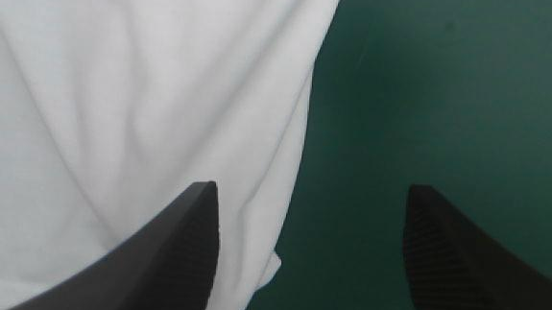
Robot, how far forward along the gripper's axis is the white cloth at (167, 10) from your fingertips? Still 9.6 cm.
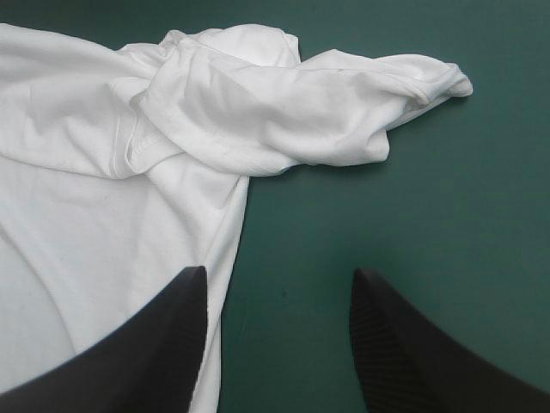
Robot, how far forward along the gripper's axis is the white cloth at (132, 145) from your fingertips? Still 27.4 cm.
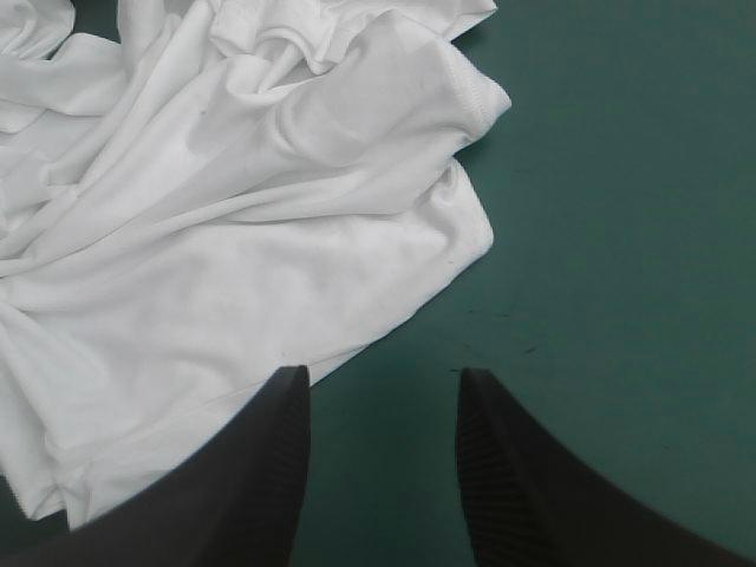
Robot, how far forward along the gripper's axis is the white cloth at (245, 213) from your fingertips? Still 22.0 cm.
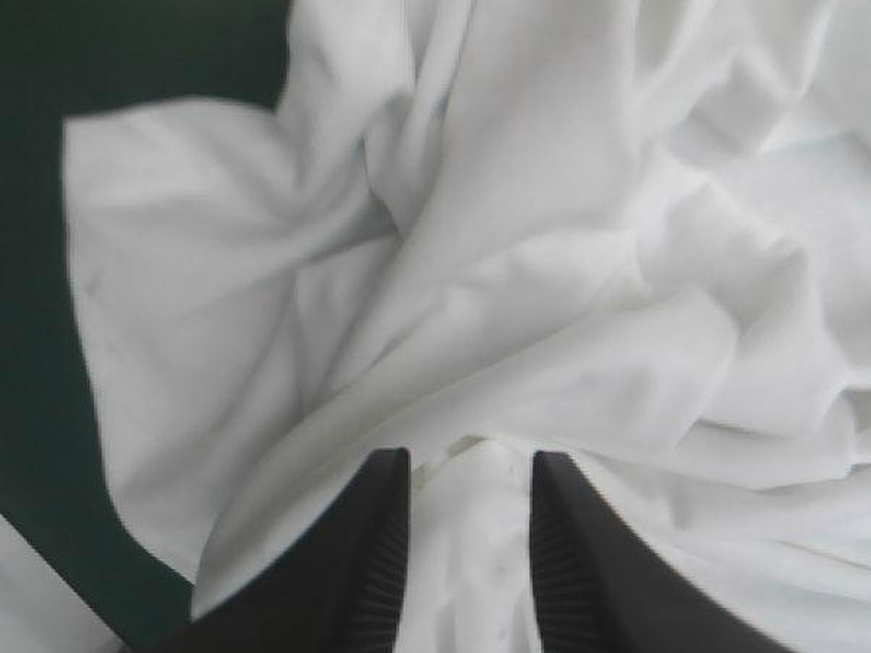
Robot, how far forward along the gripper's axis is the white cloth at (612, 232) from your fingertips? Still 5.7 cm.
